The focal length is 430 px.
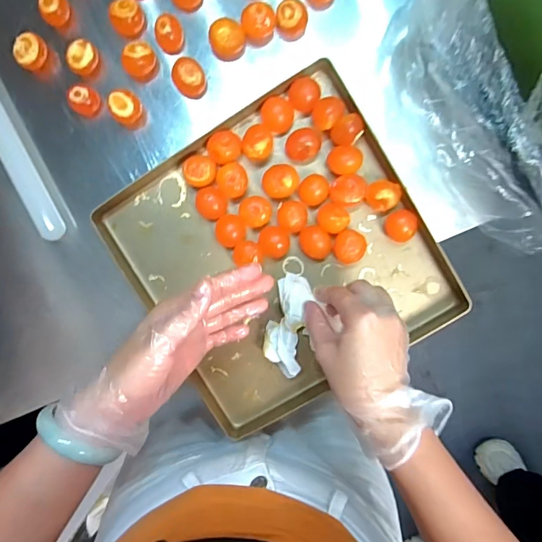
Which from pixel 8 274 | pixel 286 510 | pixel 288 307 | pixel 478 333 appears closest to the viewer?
pixel 286 510

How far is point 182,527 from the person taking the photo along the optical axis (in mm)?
335

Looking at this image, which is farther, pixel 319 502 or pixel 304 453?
pixel 304 453

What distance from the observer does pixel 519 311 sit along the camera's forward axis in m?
1.29

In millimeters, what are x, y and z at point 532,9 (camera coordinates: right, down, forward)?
(183, -184, 324)

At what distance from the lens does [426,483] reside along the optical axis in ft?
0.98

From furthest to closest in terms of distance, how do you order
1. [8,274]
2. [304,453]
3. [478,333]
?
[478,333], [8,274], [304,453]

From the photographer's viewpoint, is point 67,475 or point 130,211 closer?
point 67,475

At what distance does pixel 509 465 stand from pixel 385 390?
121.1 centimetres

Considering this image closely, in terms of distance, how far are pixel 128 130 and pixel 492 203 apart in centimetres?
37.0

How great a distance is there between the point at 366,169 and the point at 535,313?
1.09 meters

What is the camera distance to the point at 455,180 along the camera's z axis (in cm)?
42.9

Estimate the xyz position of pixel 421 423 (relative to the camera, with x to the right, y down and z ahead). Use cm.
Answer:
(11.1, 11.3, 31.7)

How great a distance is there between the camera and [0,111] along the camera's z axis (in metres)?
0.44

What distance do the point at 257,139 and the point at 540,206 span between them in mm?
261

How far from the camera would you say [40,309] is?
0.92 metres

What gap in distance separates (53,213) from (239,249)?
0.669 feet

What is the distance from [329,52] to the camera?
3.469 feet

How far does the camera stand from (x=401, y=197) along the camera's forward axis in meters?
0.43

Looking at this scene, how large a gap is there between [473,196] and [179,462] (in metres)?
0.40

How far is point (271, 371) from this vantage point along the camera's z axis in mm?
456

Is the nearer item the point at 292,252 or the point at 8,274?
the point at 292,252

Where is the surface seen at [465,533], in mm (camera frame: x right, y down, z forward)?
(131, 177, 286)
